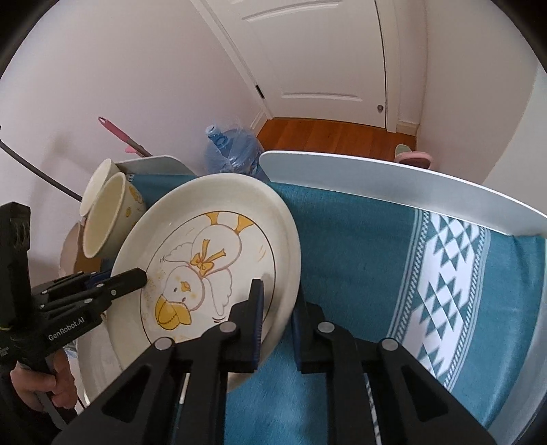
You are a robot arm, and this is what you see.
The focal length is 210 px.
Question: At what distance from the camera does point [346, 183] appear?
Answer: 5.5 inches from the camera.

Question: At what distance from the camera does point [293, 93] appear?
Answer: 43.8 inches from the camera.

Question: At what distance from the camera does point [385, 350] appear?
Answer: 2.3 inches from the camera.

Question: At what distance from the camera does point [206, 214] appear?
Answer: 6.4 inches from the camera.

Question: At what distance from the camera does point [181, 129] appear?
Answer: 34.6 inches from the camera.

